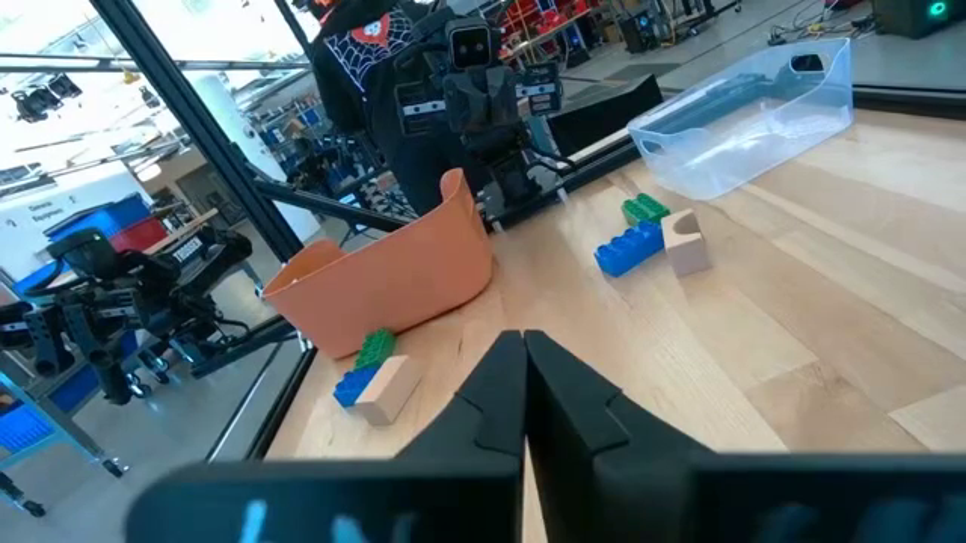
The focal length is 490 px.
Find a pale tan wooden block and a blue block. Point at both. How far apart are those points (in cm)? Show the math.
Pale tan wooden block: pixel (381, 401), depth ≈ 43.1 cm
Blue block: pixel (628, 249), depth ≈ 45.3 cm
Offset across the image ≈ 26.3 cm
Depth offset = 45.3 − 43.1 = 2.2 cm
Distance = √(offset across the image² + depth offset²) = √(26.3² + 2.2²) = 26.4 cm
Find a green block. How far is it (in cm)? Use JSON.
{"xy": [381, 340], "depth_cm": 54.9}
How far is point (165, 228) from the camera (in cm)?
350.4
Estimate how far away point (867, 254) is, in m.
0.326
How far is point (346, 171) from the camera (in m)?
2.217
